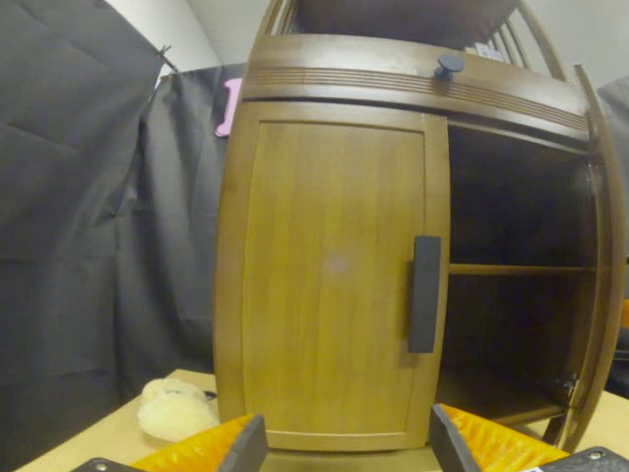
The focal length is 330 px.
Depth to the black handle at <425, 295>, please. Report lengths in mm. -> 325
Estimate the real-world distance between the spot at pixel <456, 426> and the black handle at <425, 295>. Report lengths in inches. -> 9.2
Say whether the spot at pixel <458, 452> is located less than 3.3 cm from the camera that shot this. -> No.
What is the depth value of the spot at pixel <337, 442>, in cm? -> 32.4
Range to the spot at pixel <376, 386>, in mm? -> 337
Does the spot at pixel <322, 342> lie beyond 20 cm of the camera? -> Yes.
